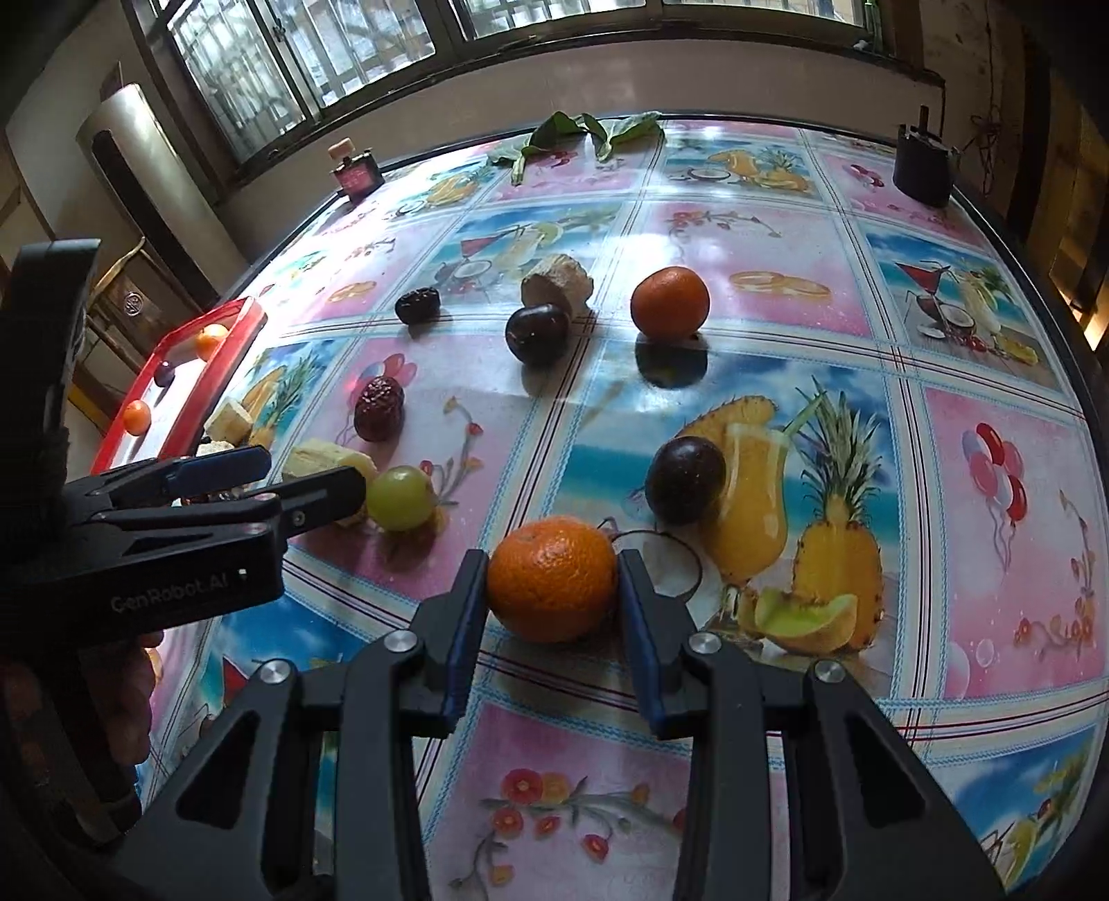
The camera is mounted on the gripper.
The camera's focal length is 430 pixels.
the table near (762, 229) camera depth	209 mm
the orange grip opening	34 mm
